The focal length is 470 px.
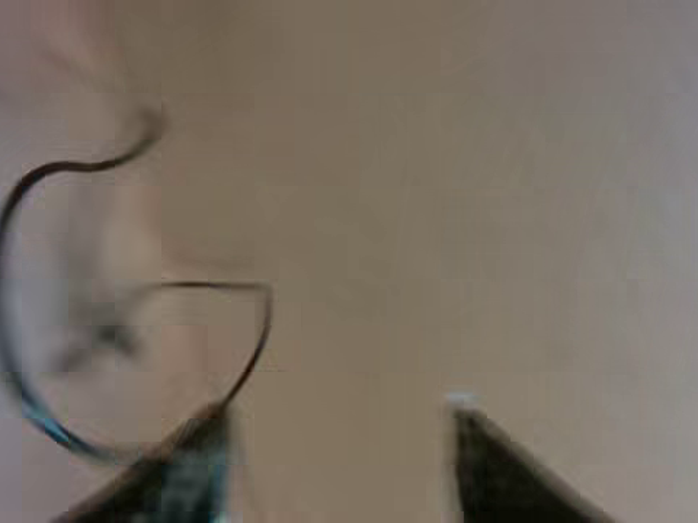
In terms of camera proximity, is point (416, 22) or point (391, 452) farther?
point (391, 452)

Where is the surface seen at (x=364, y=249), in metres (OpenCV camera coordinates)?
(0.011, -0.009, 0.357)

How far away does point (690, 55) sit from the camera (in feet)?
0.727

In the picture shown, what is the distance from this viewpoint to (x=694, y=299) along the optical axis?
272 mm

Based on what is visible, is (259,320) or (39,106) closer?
(39,106)

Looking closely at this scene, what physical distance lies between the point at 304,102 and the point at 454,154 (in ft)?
0.348

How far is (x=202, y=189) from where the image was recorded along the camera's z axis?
398 mm

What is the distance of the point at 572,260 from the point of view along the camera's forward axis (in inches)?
11.51

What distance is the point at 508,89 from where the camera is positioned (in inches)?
10.33

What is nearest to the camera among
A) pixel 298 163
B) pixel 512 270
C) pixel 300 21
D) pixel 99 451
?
pixel 300 21

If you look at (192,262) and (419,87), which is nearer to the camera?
(419,87)

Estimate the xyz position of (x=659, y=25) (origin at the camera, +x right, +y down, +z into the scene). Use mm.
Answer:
(147, -112, 221)

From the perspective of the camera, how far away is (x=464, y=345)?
1.188 feet

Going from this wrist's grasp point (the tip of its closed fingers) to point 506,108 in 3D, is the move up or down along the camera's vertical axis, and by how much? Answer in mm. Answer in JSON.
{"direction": "up", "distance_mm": 121}

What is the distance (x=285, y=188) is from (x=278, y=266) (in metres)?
0.077

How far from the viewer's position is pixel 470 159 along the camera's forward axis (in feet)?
0.954

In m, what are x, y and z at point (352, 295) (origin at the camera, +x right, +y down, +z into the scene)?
(0.003, 0.028, 0.387)

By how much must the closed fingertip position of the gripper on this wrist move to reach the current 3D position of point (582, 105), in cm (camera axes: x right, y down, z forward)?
(12.5, -11.7, 15.5)

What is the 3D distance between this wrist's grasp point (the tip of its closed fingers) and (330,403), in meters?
0.394

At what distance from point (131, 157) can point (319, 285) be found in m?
0.195

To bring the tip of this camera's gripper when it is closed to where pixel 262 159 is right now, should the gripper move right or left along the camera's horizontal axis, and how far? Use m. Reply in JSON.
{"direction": "left", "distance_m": 0.064}

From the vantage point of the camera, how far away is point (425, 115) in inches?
11.36

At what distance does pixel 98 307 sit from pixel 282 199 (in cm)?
18.5

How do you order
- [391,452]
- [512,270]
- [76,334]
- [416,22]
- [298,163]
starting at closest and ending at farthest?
[416,22] → [512,270] → [298,163] → [76,334] → [391,452]

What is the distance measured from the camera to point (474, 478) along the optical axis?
0.236 ft

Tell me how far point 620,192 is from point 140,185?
0.370 meters
